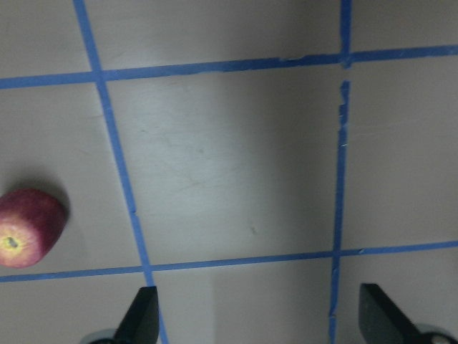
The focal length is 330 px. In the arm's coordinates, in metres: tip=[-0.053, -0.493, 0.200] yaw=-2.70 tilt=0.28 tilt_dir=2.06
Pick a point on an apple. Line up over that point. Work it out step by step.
Apple: pixel (32, 215)
Where the gripper would land: (240, 151)
Error right in the picture ≈ -0.223 m
Error up in the picture ≈ -0.056 m
Picture right, in the arm's axes = (cos(yaw), sin(yaw)) = (cos(-2.70), sin(-2.70)) = (-0.904, -0.427)
Picture up, in the arm's axes = (-sin(yaw), cos(yaw)) = (0.427, -0.904)
Move = error right · picture right + error up · picture up = -0.223 · (-0.904, -0.427) + (-0.056) · (0.427, -0.904) = (0.178, 0.146) m
Goal = tip + move = (-0.053, -0.493) + (0.178, 0.146) = (0.125, -0.347) m
Length of the move = √(0.178² + 0.146²) = 0.230 m
Lined up before the move (within 0.02 m)? 0.230 ≥ 0.02, so no
